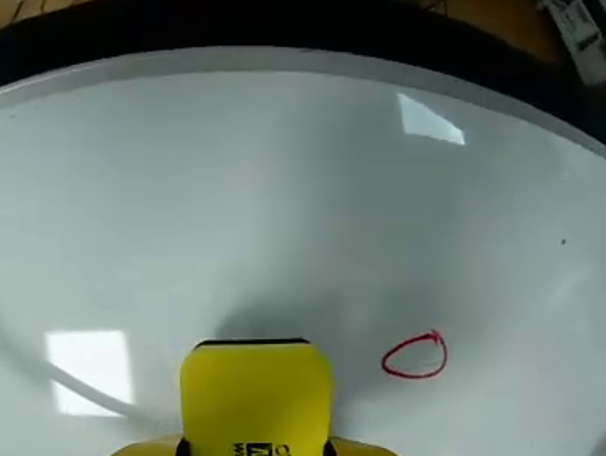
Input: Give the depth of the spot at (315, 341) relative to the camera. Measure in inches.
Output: ~5.8 inches
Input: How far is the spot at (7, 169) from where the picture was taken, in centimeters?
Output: ~12.4 centimeters
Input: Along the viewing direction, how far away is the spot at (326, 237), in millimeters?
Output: ~154 millimeters
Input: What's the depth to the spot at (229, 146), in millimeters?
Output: ~150 millimeters
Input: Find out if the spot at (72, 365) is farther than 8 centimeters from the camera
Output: Yes
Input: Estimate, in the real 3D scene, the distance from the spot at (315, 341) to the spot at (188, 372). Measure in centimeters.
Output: ~7.2 centimeters
